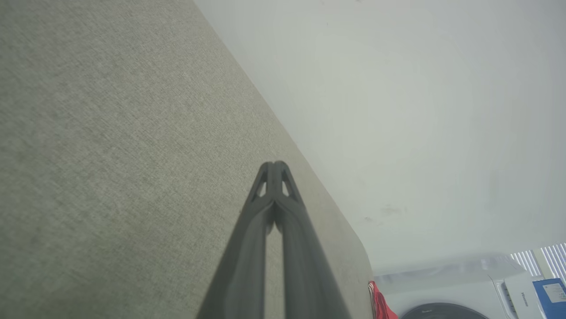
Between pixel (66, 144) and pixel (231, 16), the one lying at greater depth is pixel (231, 16).
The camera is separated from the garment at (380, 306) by 50.7 cm.
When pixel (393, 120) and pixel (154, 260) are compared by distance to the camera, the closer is pixel (154, 260).
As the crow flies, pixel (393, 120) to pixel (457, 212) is 52.3 cm.
